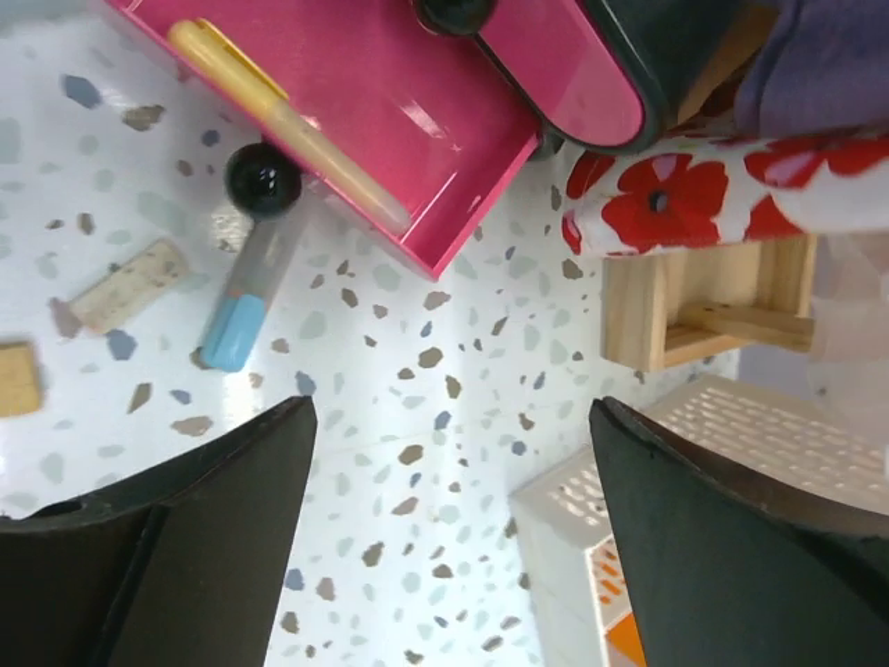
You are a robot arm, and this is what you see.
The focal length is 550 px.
Which way must the camera pan, right or left, for the yellow eraser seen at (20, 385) to arrive at the middle of the frame?

Left

Going to the yellow eraser after the blue cap seen at (239, 318), would the gripper head left or right?

Left

Would the right arm have the shorter reach to the blue cap seen at (239, 318), if arms stood at the photo's left and right edges?

No

